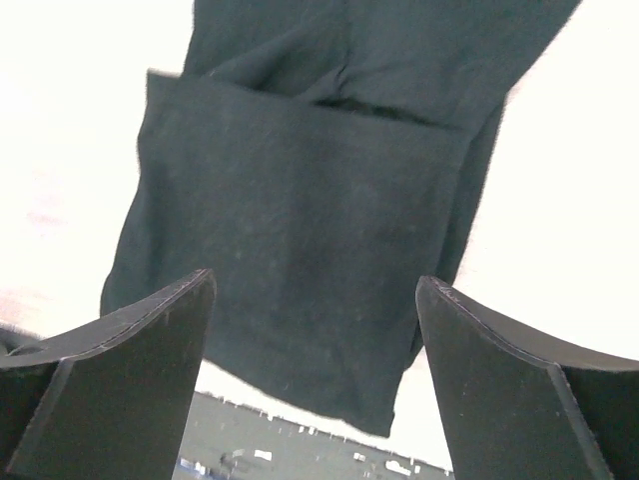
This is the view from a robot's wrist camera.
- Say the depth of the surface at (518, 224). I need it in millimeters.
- Estimated at 233 mm.
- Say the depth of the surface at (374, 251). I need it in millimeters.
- Around 231 mm.
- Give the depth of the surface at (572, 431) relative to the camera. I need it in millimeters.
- Its depth is about 61 mm.
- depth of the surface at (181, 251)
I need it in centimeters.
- 27 cm, roughly.
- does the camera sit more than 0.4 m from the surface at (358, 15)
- no
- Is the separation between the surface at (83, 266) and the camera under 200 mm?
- no
